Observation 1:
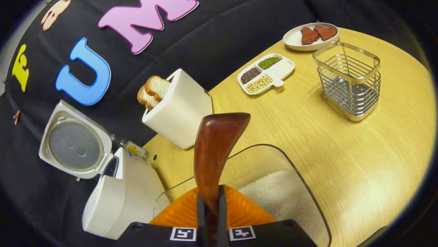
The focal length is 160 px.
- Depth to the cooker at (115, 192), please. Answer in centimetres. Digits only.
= 17.8
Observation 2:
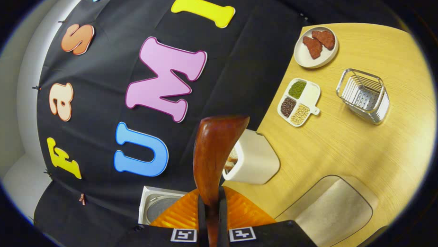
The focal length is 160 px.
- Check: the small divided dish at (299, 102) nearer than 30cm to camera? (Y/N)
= N
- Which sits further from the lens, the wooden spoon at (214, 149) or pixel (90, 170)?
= pixel (90, 170)
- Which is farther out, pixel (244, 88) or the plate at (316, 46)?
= pixel (244, 88)
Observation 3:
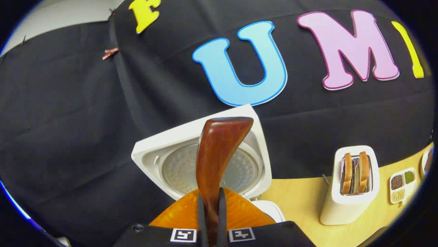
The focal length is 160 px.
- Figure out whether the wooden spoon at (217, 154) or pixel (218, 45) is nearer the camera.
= wooden spoon at (217, 154)
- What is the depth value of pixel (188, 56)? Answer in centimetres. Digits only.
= 52.2
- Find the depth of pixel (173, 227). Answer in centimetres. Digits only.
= 7.0
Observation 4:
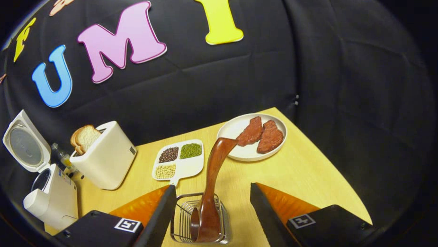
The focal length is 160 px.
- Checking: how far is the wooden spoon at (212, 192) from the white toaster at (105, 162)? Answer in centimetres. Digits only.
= 34.5
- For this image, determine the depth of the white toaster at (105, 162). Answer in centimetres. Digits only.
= 32.5
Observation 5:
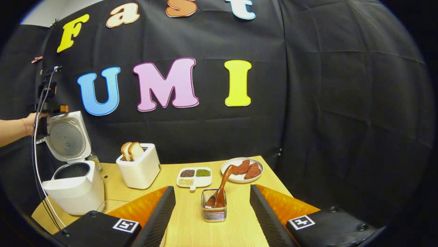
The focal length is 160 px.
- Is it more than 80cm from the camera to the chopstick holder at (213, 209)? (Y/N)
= N
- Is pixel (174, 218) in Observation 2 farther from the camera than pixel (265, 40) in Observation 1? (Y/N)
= N
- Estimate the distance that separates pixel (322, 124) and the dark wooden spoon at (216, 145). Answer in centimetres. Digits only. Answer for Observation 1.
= 20.8
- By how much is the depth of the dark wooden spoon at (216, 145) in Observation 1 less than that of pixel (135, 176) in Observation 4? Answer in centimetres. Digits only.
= 29.3
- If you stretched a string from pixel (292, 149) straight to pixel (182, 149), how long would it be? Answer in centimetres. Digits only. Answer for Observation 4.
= 31.2
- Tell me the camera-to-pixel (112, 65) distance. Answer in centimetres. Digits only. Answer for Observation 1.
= 47.8
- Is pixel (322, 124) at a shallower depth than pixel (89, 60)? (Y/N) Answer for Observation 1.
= Y
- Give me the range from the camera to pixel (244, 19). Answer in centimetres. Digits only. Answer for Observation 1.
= 48.5
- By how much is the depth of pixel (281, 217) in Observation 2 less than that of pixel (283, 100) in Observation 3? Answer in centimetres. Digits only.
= 14.1
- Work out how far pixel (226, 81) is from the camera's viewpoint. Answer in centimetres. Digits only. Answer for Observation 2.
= 63.6
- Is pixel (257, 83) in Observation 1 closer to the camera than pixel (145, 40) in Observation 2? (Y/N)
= Y
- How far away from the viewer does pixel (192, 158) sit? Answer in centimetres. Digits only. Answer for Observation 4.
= 39.8
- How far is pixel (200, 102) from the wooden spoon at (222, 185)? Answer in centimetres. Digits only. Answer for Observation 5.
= 53.1
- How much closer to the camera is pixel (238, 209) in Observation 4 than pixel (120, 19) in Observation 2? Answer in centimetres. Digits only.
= 17.4
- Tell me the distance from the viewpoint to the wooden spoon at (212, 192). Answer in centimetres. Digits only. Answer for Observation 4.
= 17.6
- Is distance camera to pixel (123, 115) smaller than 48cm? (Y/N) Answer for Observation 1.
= N
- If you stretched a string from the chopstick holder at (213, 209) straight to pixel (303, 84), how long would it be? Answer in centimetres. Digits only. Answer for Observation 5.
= 85.7
